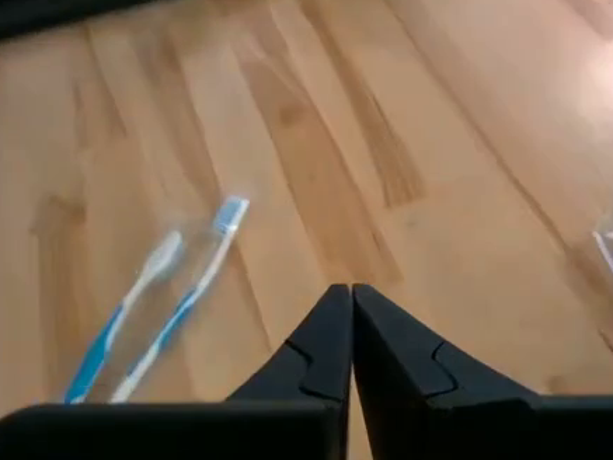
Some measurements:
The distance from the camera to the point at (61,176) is 32.1 cm.
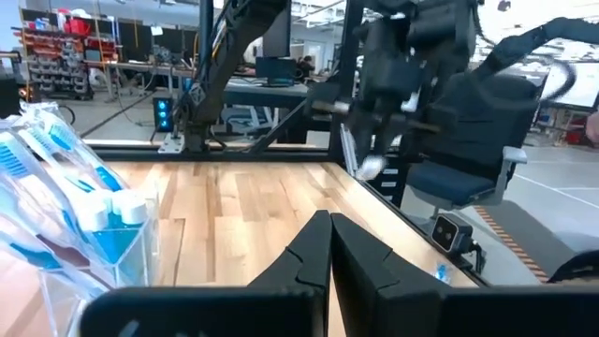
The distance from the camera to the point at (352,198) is 59.3 cm.
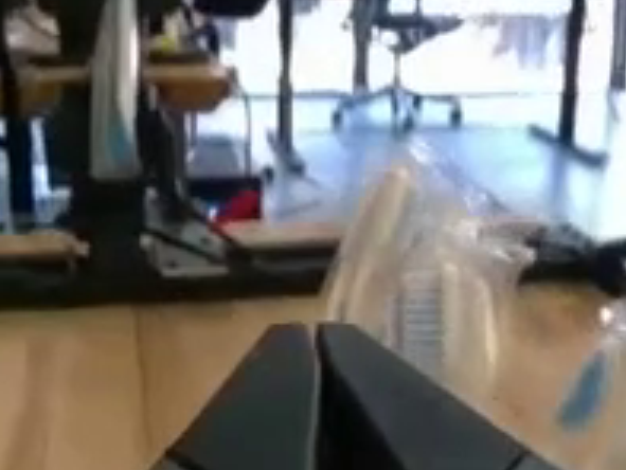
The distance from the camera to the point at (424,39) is 447.6 cm.
